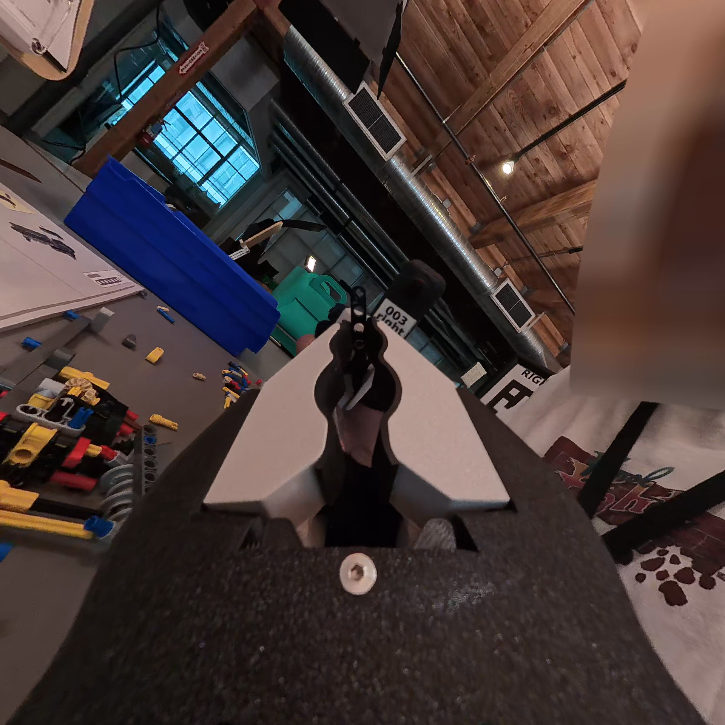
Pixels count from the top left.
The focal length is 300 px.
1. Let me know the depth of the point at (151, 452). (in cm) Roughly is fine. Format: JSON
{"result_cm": 15}
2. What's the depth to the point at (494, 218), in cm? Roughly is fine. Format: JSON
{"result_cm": 401}
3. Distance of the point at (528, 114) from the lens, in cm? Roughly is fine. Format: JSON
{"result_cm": 269}
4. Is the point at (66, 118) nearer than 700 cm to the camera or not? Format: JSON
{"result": true}
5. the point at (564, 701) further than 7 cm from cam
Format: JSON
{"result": false}
